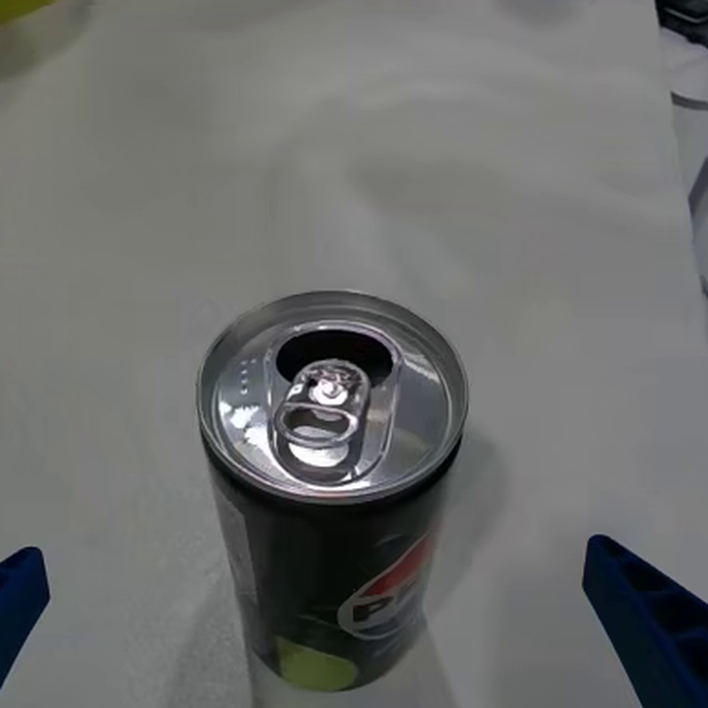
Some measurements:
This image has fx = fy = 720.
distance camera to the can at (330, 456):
130 millimeters
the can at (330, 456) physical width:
44 millimeters
